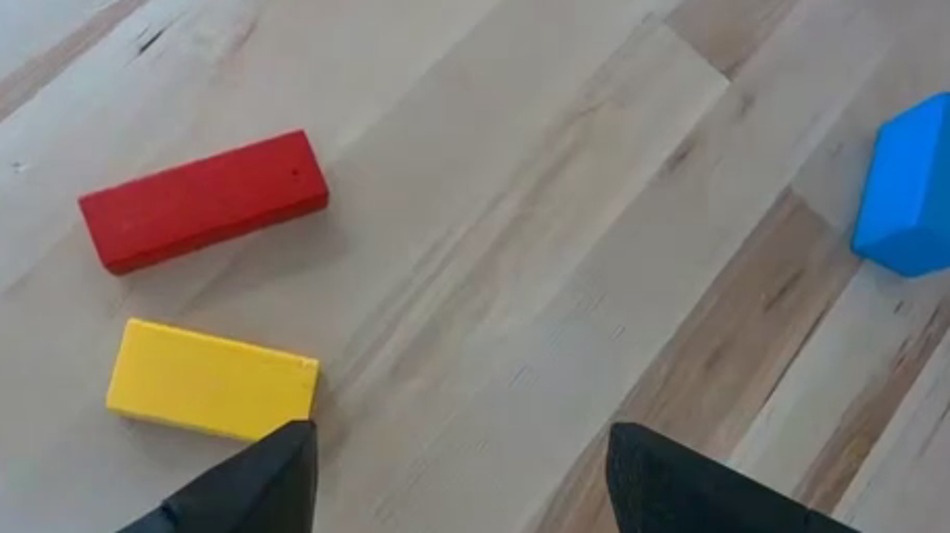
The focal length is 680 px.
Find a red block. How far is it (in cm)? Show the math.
Location: (248, 188)
Endpoints: (93, 238), (317, 165)
Span in the image = sqrt((317 - 93)**2 + (238 - 165)**2) = 236 px
Physical span ~ 7.4 cm
Depth = focal length * physical span / span in the image = 680 * 7.4 / 236 = 21.3 cm
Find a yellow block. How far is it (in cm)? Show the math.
Location: (221, 386)
Endpoints: (118, 364), (309, 407)
Span in the image = sqrt((309 - 118)**2 + (407 - 364)**2) = 196 px
Physical span ~ 5.9 cm
Depth = focal length * physical span / span in the image = 680 * 5.9 / 196 = 20.5 cm
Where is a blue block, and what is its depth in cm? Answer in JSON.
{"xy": [919, 232], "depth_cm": 24.5}
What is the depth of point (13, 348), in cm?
21.3
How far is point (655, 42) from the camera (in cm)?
27.3
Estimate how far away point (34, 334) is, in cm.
21.5
